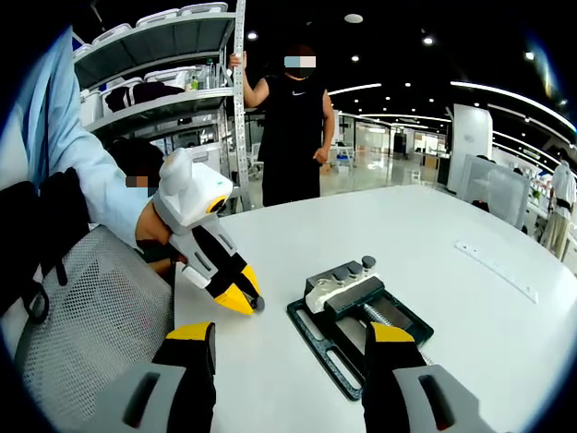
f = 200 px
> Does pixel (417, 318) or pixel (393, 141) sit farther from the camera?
pixel (393, 141)
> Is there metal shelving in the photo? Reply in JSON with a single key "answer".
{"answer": "yes"}
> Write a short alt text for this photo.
A wide-angle view of grippers with yellow tips around a small black and silver device on a white table, with people nearby.
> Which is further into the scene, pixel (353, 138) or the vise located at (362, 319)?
pixel (353, 138)
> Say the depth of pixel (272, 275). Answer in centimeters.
30.0 cm
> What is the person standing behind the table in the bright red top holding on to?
A shelf post, but the top is black.
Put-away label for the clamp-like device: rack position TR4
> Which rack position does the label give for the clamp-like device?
Rack position TR4
